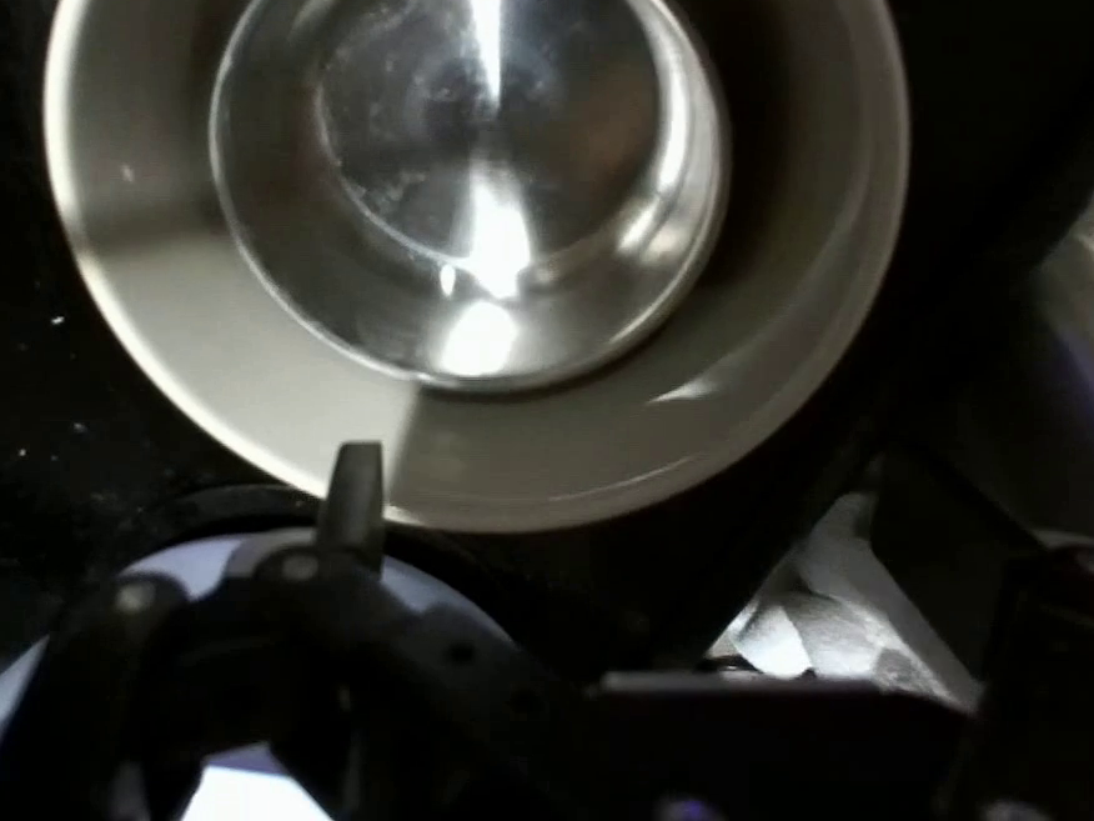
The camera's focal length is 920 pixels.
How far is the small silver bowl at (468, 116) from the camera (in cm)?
24.4
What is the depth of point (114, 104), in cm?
20.5
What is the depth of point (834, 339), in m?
0.212
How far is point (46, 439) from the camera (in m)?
0.352
